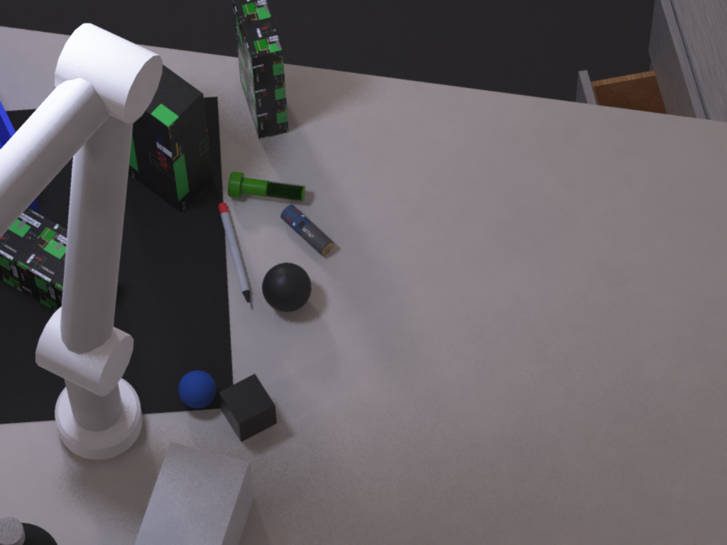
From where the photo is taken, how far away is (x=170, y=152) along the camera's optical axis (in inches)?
129.50

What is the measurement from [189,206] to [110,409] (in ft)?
1.046

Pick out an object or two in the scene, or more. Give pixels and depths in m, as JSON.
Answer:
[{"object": "battery", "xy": [307, 230], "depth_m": 3.370}, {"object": "ball", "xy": [286, 287], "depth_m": 3.296}]

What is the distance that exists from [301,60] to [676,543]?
5.183 feet

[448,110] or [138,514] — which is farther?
[448,110]

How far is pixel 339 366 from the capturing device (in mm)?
3306

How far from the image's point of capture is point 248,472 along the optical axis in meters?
3.155

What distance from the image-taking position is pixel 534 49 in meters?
4.576

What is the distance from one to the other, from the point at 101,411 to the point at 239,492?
0.610 feet

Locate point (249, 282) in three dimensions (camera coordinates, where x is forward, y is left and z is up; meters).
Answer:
(3.361, 0.132, -0.011)

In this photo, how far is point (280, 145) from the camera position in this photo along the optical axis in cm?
345.0

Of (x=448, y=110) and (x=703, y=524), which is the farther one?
(x=448, y=110)

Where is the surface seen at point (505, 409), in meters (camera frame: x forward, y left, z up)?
(3.276, -0.160, -0.155)

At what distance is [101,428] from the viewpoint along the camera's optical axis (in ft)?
10.589

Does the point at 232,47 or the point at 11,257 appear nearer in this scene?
the point at 11,257

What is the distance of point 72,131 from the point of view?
9.192 feet

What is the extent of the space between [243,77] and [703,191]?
1.836ft

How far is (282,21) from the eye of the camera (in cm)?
460.9
